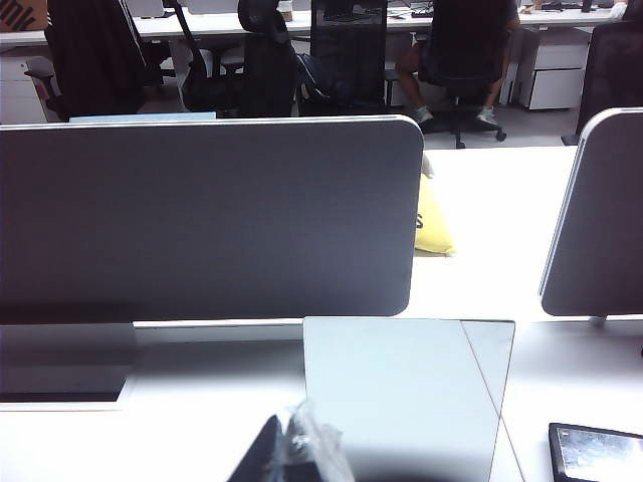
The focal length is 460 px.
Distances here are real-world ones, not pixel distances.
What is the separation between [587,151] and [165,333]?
67.2 centimetres

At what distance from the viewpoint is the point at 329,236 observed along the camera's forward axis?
65.4cm

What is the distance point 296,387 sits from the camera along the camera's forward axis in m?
0.65

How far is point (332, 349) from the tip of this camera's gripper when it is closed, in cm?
34.7

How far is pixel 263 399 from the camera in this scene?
63.6 centimetres

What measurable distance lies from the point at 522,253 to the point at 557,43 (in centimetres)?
352.4

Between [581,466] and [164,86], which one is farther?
[164,86]

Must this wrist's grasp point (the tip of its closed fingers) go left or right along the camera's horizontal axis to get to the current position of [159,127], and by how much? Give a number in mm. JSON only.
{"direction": "left", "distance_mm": 202}

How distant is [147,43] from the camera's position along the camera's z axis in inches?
133.21

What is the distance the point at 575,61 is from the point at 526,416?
3975 mm

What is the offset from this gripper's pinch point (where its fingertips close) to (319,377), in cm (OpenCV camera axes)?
(0.2, 9.9, 35.5)

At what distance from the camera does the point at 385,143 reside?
58.4 cm

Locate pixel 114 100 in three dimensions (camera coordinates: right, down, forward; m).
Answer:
(-1.312, -0.854, 2.826)

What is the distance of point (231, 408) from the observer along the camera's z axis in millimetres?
624

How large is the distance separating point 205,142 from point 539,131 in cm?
357.9

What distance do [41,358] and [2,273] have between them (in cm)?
14.2

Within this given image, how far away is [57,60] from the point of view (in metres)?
2.62

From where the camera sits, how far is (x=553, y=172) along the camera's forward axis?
121.3 cm

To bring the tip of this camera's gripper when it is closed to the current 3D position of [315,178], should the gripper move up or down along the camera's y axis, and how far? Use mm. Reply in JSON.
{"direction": "up", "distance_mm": 119}

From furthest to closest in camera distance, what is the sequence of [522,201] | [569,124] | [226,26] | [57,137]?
1. [569,124]
2. [226,26]
3. [522,201]
4. [57,137]

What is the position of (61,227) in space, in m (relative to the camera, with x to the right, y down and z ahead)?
(-0.375, -0.017, 0.649)

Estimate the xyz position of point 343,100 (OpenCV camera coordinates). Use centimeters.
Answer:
(10.4, -91.0, 300.0)

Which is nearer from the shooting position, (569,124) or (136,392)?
(136,392)

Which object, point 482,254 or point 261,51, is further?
point 261,51

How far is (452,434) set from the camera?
1.575ft

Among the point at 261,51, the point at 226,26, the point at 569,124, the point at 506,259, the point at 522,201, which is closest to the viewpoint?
the point at 506,259

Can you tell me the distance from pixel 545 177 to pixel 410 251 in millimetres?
710
